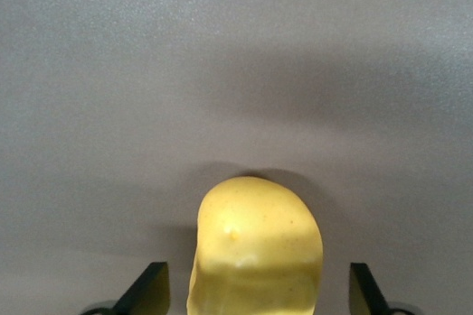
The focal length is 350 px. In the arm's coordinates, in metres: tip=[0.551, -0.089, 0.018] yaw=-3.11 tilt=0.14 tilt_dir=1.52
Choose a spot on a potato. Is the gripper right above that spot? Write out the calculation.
Potato: at (255, 271)
Spot straight below the gripper: (259, 289)
Error right in the picture ≈ 0.002 m
Error up in the picture ≈ 0.028 m
Picture right, in the arm's axes = (cos(yaw), sin(yaw)) = (cos(-3.11), sin(-3.11)) = (-1.000, -0.032)
Picture up, in the arm's axes = (-sin(yaw), cos(yaw)) = (0.032, -1.000)
Move = error right * picture right + error up * picture up = 0.002 * (-1.000, -0.032) + 0.028 * (0.032, -1.000) = (-0.001, -0.028) m
New position = tip + move = (0.551, -0.089) + (-0.001, -0.028) = (0.550, -0.117) m
Distance to move = sqrt((-0.001)^2 + (-0.028)^2) = 0.028 m
Lined up (within 0.02 m)? 0.028 >= 0.02, so no
